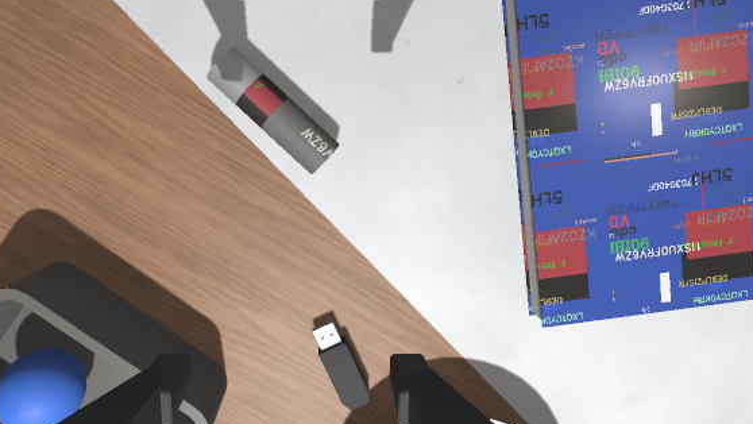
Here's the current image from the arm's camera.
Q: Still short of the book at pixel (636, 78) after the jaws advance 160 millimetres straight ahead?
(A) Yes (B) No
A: B
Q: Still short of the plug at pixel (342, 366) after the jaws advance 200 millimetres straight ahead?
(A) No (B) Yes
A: A
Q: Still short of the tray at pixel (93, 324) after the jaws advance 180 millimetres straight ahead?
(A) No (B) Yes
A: A
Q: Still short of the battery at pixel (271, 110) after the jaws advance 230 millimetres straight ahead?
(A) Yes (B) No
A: B
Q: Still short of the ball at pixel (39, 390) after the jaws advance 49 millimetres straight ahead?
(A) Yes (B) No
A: A
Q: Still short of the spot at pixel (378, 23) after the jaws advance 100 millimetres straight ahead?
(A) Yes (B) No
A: A
